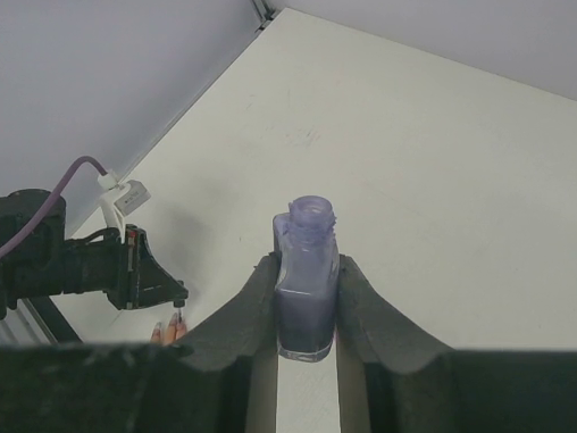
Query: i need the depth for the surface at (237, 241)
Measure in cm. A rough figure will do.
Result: ~68 centimetres
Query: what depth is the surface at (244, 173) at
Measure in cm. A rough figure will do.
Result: ~74 centimetres
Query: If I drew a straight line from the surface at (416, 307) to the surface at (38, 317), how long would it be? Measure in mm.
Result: ~614 millimetres
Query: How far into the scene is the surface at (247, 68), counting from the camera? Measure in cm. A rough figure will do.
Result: ~86 centimetres
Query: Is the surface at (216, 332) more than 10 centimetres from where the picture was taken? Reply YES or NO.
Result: NO
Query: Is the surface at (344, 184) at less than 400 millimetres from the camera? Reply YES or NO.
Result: NO
